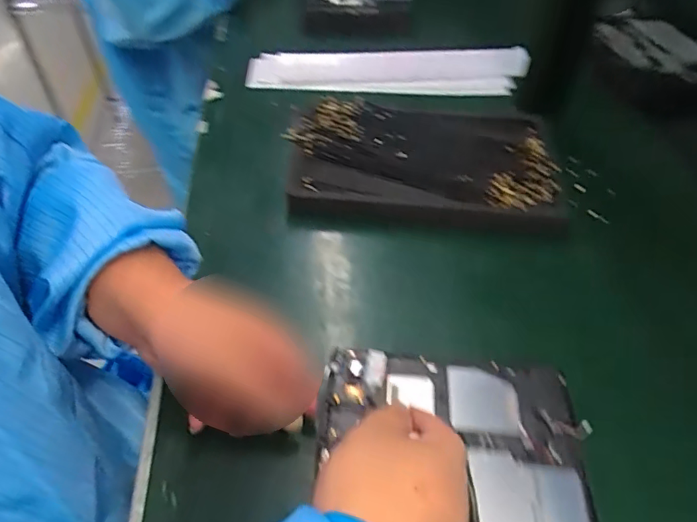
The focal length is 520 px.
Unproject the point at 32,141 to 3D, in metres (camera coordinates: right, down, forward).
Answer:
(-0.190, -0.072, 0.314)

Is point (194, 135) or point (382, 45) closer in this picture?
point (382, 45)

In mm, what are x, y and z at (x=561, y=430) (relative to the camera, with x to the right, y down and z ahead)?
(125, 99, 305)

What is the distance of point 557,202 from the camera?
45.4cm

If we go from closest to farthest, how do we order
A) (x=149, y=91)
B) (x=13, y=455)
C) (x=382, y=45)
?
(x=13, y=455), (x=382, y=45), (x=149, y=91)

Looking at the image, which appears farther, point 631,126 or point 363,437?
point 631,126

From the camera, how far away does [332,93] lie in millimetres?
562

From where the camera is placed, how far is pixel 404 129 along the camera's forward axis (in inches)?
20.66

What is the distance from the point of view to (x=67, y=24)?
1466 millimetres

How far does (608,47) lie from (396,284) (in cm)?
39.8

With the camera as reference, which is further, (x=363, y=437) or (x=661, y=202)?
(x=661, y=202)

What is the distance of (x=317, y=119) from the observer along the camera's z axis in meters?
0.529

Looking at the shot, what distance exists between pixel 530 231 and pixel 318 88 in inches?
11.03

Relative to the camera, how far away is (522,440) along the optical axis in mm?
300

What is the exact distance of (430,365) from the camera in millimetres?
334

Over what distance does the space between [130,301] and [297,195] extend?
0.198 meters

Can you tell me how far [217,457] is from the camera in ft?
1.056

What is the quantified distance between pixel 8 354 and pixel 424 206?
325mm

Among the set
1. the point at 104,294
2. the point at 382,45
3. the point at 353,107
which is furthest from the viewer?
the point at 382,45

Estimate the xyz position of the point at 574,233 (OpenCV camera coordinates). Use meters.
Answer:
(0.189, -0.023, 0.436)

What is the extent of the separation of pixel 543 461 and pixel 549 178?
0.861 ft

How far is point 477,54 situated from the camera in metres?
0.637

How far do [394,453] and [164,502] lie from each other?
0.159 m
